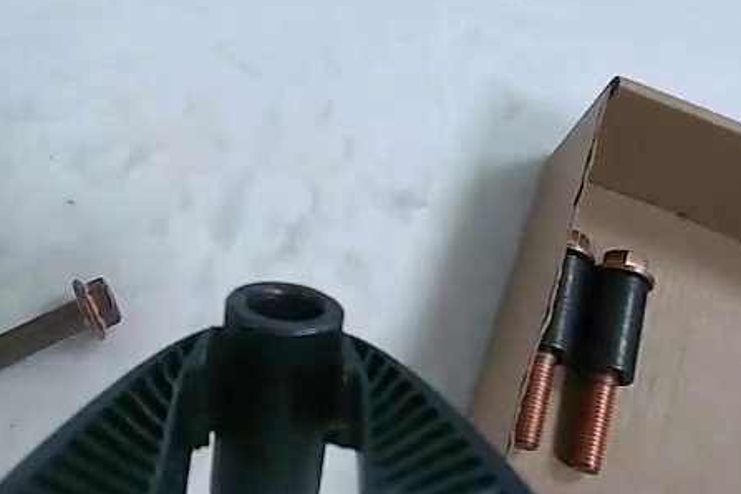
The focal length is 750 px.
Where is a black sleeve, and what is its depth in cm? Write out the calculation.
Pixel: (272, 415)
Endpoints: (214, 404), (343, 404)
Apparent size = 343 - 214 = 129 px
True size ≈ 2.1 cm
Distance from the camera = focal length * true size / apparent size = 750 * 2.1 / 129 = 12.2 cm
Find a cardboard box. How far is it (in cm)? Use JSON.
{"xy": [702, 156], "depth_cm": 26.9}
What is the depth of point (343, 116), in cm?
28.7
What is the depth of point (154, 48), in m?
0.291
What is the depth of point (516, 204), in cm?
28.0
